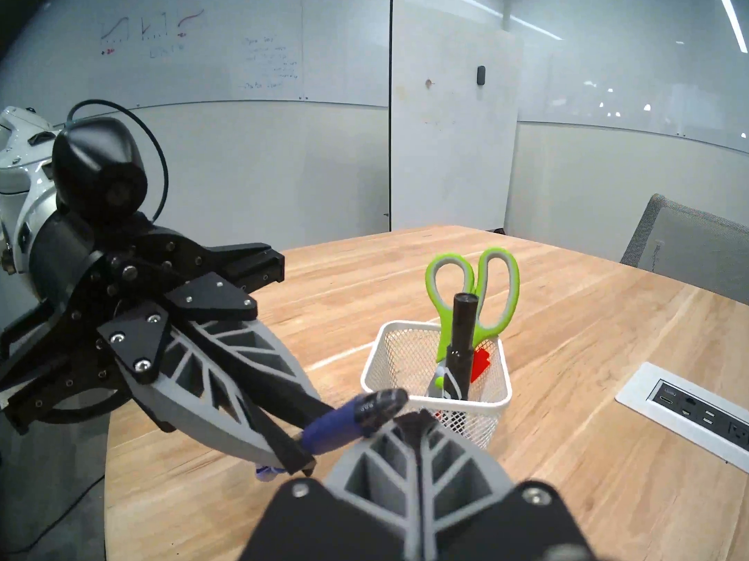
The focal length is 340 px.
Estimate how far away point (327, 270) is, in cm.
70.7
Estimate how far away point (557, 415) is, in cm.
34.5
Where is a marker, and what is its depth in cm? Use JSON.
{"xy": [367, 413], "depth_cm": 9.2}
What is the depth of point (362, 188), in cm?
217.8
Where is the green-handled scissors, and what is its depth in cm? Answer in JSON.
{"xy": [490, 332], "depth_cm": 26.1}
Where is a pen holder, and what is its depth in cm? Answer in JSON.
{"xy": [401, 361], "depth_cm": 29.1}
